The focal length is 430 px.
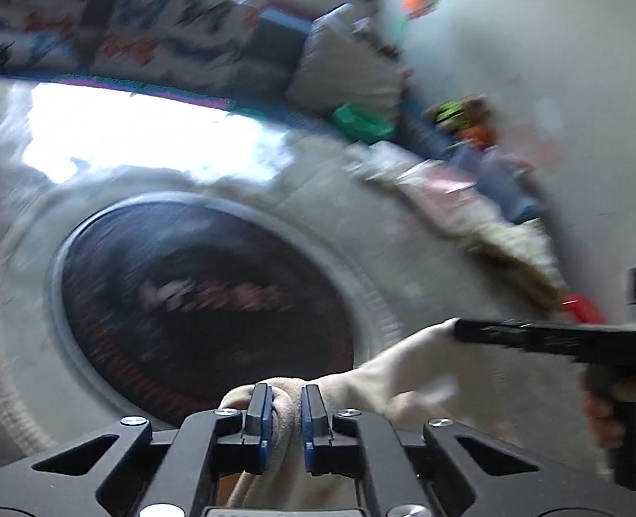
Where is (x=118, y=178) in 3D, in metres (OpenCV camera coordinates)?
(-0.178, -0.075, 0.346)

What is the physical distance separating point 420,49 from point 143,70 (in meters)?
1.688

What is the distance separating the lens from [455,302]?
460mm

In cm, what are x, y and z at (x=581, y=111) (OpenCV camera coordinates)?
(120.8, -68.9, 158.0)

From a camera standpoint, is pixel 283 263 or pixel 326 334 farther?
pixel 283 263

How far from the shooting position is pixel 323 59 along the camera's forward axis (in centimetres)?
189.1

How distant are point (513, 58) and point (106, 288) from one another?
7.376ft

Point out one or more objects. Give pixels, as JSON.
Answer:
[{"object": "cream garment", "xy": [398, 380]}]

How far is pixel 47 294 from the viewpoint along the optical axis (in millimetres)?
224

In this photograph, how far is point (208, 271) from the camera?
0.315 meters

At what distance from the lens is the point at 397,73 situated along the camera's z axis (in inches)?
85.35

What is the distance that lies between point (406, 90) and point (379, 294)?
2.304m

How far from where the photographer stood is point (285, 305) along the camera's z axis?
328 millimetres

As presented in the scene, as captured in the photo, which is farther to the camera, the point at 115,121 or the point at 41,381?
the point at 115,121

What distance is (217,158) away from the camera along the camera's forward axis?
0.457 m

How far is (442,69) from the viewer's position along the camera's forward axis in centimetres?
223.8

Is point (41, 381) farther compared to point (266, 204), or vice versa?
point (266, 204)

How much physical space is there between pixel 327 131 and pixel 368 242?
1.435m
